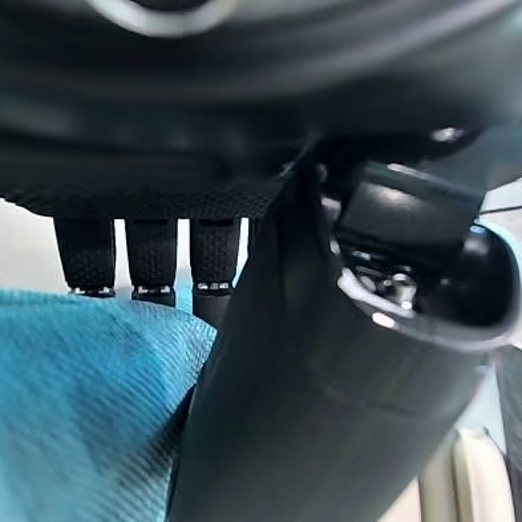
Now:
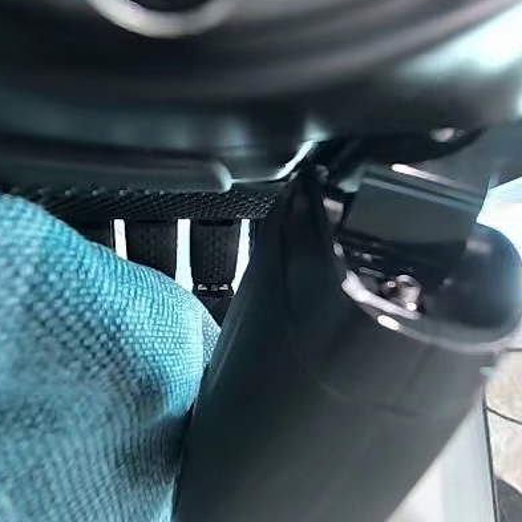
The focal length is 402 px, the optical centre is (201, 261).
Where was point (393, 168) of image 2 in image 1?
moved
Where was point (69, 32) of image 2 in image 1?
on the gripper
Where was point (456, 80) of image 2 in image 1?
moved
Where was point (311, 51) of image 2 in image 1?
on the gripper
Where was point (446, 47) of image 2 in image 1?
moved
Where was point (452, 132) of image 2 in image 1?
on the gripper
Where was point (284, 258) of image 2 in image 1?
on the gripper
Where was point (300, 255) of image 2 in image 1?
on the gripper
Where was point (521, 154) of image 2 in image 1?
on the gripper
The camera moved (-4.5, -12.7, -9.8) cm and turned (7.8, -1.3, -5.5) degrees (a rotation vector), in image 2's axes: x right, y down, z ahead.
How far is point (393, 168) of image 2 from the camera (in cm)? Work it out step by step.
Match in image 1: it moved, so can't triangulate
Estimated depth ≈ 5.9 cm
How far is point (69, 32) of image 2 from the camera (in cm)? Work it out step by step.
Match in image 1: it moves with the camera, so can't triangulate
Estimated depth ≈ 4.7 cm
